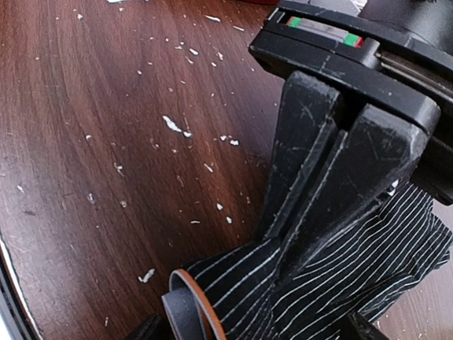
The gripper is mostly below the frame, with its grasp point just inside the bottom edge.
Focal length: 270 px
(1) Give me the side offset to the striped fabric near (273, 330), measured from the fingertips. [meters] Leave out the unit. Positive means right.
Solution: 0.007
